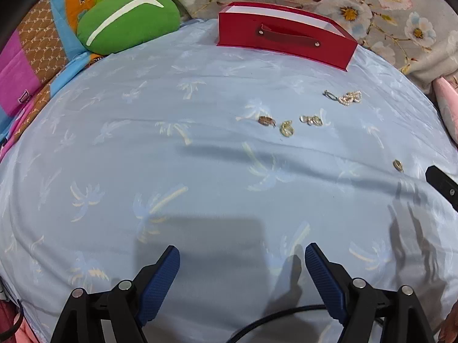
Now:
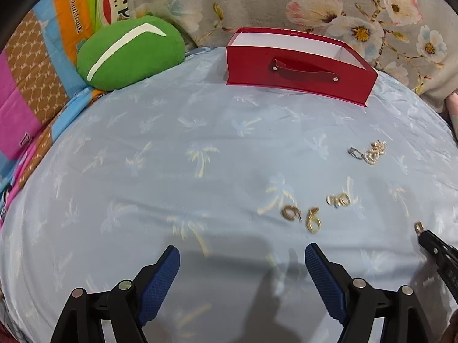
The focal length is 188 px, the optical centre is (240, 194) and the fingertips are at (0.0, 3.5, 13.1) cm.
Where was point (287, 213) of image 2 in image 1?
[263, 121]
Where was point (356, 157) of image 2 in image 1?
[330, 98]
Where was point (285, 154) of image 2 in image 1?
[264, 88]
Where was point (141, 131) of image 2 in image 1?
[137, 76]
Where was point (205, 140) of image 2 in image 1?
[194, 77]
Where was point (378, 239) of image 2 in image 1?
[352, 154]
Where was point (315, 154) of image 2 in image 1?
[291, 90]
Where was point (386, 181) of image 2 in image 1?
[360, 119]
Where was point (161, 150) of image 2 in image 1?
[155, 85]
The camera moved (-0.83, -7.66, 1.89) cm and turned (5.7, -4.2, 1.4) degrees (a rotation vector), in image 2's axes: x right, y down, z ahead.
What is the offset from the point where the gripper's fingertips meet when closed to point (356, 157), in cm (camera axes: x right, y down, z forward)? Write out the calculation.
Match in image 1: (330, 98)
Lens distortion: too large to triangulate
Estimated depth ≈ 22.3 cm
Right of the camera ≈ 16.1 cm
Down from the camera ≈ -5.3 cm
Offset = (right, down, depth) − fingertips = (16.1, -5.3, 22.3) − (0.0, 3.5, 13.1) = (16.1, -8.8, 9.2) cm
Would the fingertips close on that exact spot? no
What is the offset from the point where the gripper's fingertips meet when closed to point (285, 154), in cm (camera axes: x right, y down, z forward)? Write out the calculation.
Match in image 1: (264, 88)
Lens distortion: too large to triangulate
Estimated depth ≈ 22.0 cm
Right of the camera ≈ 5.4 cm
Down from the camera ≈ -4.8 cm
Offset = (right, down, depth) − fingertips = (5.4, -4.8, 22.0) − (0.0, 3.5, 13.1) = (5.4, -8.3, 8.9) cm
Would the fingertips close on that exact spot? no
